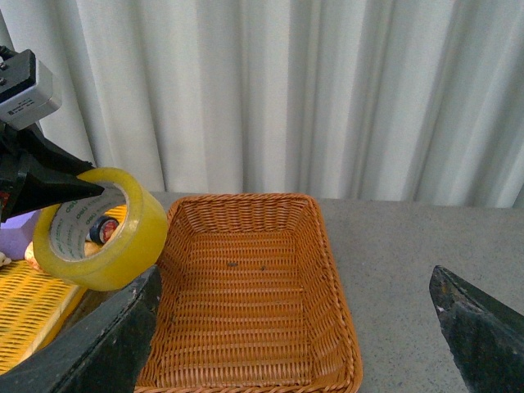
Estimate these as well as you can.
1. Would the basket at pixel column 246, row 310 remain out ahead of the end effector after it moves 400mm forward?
nope
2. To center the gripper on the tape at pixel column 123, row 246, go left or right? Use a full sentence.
Horizontally, the tape at pixel column 123, row 246 is offset from the gripper to the left.
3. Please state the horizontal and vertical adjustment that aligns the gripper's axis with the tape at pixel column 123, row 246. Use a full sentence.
Aligning the claw with the tape at pixel column 123, row 246 in the end effector's frame takes 127mm left and 103mm down.
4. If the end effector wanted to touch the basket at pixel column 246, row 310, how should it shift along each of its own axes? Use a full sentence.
The hand-frame displacement from the fingertips to the basket at pixel column 246, row 310 is 29mm left, 263mm down and 216mm forward.
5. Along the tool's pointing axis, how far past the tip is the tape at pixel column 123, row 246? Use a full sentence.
Projected onto the approach axis, the distance from the fingertips to the tape at pixel column 123, row 246 comes to 143mm.
